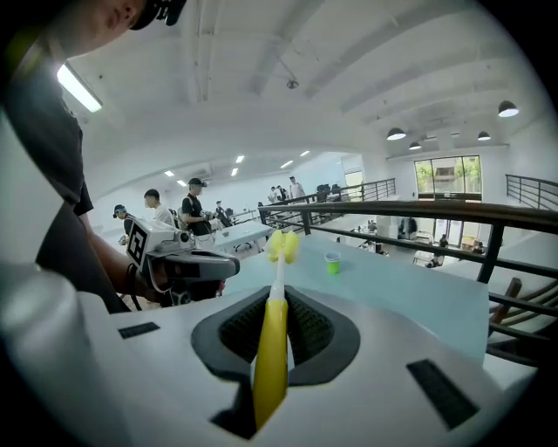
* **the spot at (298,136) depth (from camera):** 2.9 m
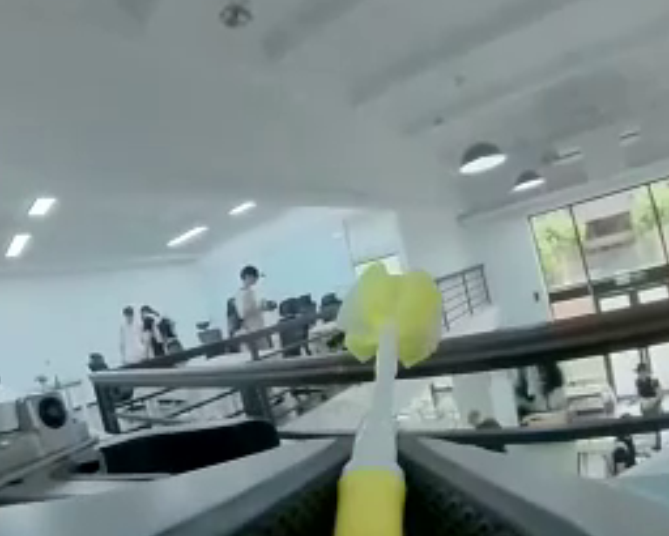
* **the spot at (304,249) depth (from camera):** 5.8 m
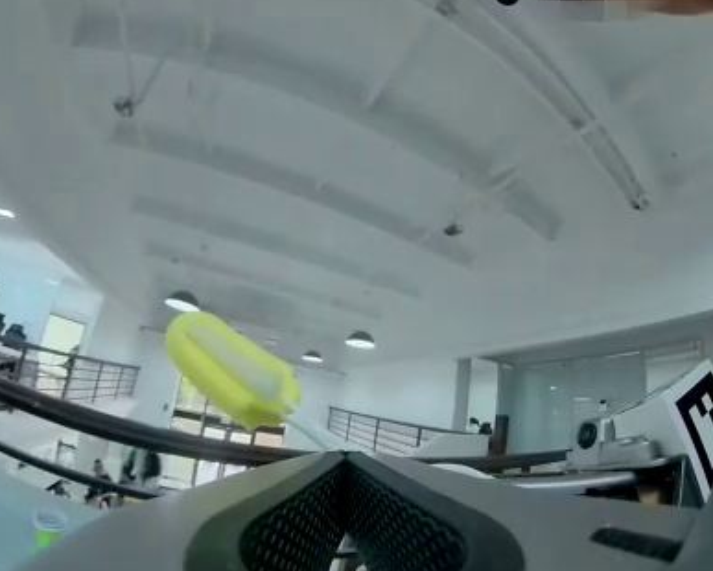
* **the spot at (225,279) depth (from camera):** 5.3 m
